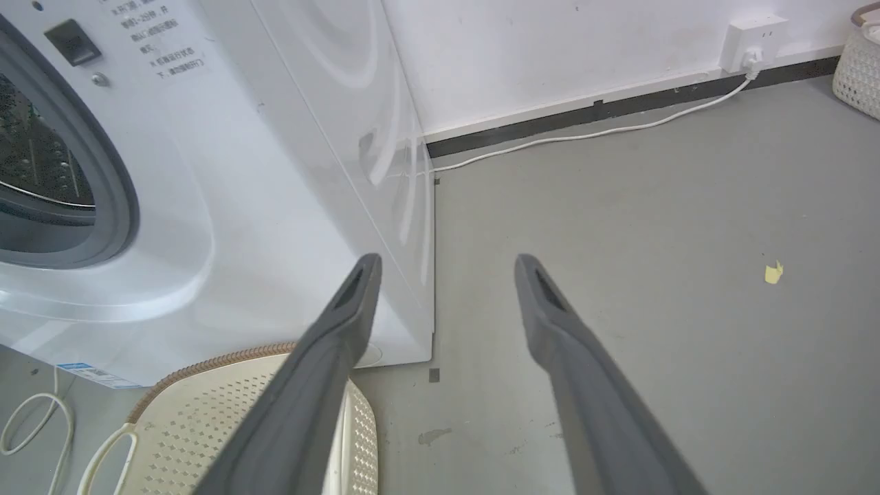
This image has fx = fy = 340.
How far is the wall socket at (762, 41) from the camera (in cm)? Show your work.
Real span ≈ 11.7 cm
Endpoints: (723, 48), (786, 37)
Span in the image = √((786 − 723)² + (48 − 37)²) = 64 px
Distance from the camera = focal length × real span ÷ span in the image = 340 × 11.7 ÷ 64 = 62.2 cm
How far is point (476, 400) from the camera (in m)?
0.457
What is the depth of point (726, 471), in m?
0.342
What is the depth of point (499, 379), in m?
0.468
